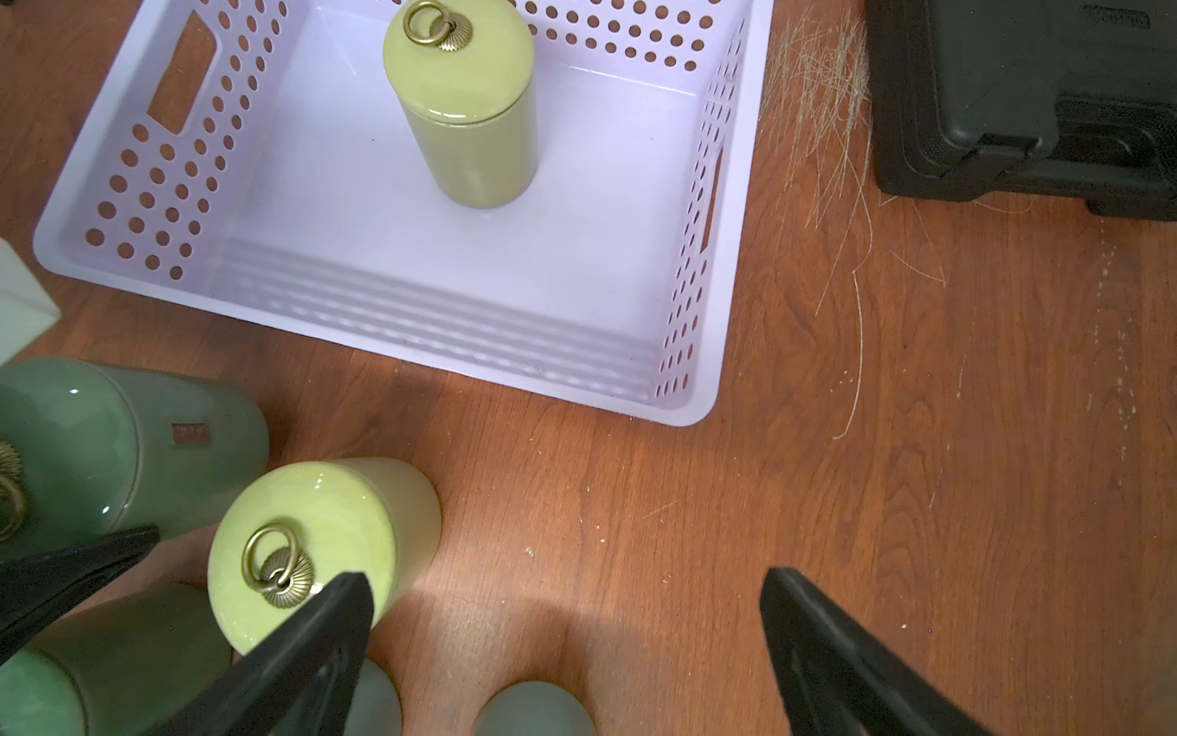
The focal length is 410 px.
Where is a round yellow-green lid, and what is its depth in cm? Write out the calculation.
Location: (460, 85)
Opposite edges: (384, 62), (534, 62)
Apparent size = 534 − 384 = 150 px
Actual size ≈ 7.6 cm
Depth = focal length × actual size ÷ apparent size = 410 × 7.6 ÷ 150 = 20.8 cm
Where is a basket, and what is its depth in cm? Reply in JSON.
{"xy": [279, 216], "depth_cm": 28.4}
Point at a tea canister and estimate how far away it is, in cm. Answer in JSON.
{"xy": [320, 519], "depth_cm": 17.1}
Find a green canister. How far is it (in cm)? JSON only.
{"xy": [460, 49], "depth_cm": 21.3}
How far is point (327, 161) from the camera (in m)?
0.293
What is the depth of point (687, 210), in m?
0.279
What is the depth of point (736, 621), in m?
0.252
